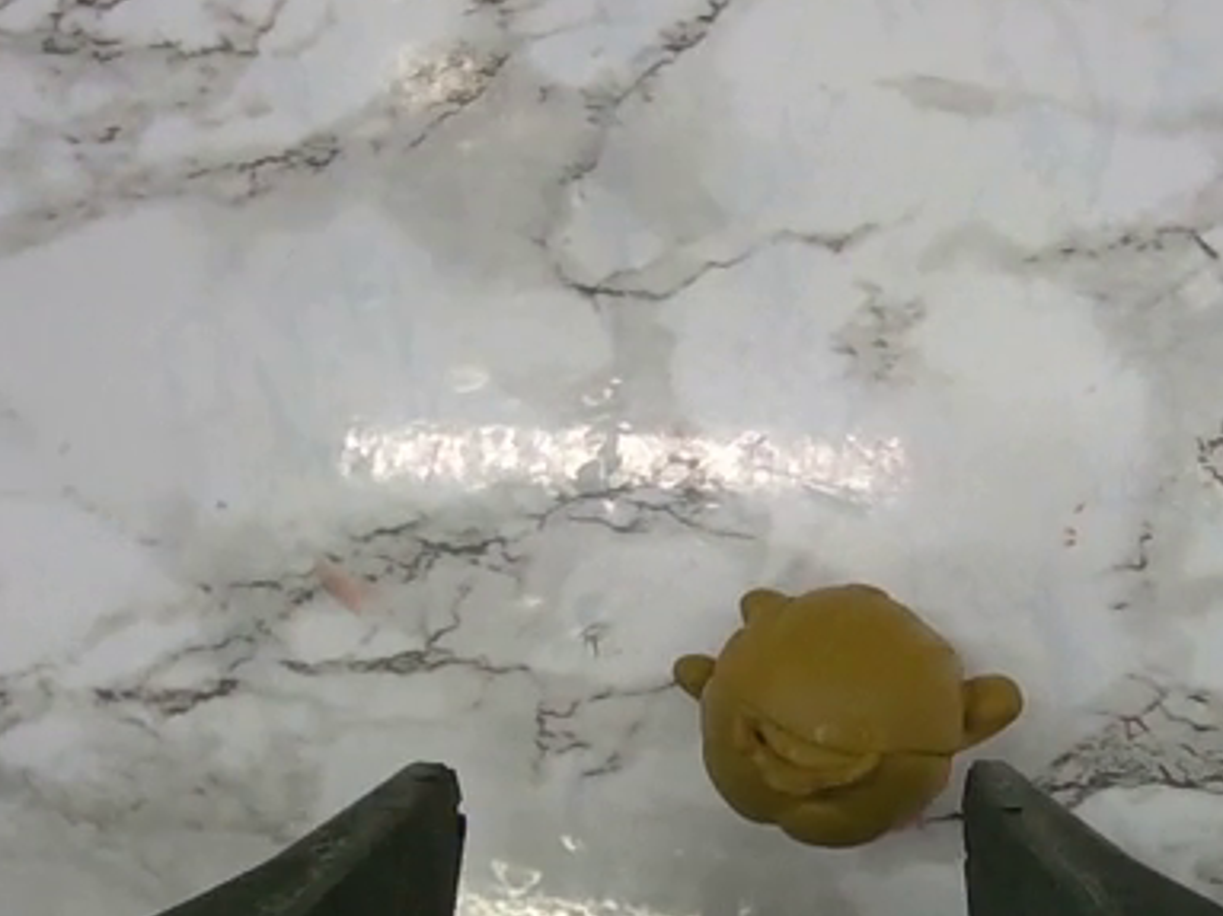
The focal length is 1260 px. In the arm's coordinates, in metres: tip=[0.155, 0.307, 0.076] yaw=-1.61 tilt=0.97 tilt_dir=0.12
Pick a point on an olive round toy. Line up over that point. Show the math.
Olive round toy: pixel (838, 706)
Going straight down, the gripper lands at: (734, 795)
Error right in the image ≈ 0.014 m
Error up in the image ≈ 0.012 m
Image right, in the arm's axes = (cos(yaw), sin(yaw)) = (cos(-1.61), sin(-1.61)) = (-0.039, -0.999)
Image up, in the arm's axes = (-sin(yaw), cos(yaw)) = (0.999, -0.039)
Move = error right · image right + error up · image up = 0.014 · (-0.039, -0.999) + 0.012 · (0.999, -0.039) = (0.011, -0.014) m
New position = tip + move = (0.155, 0.307) + (0.011, -0.014) = (0.166, 0.293) m
Length of the move = √(0.011² + (-0.014)²) = 0.018 m
Lined up before the move (within 0.02 m)? 0.018 < 0.02, so yes
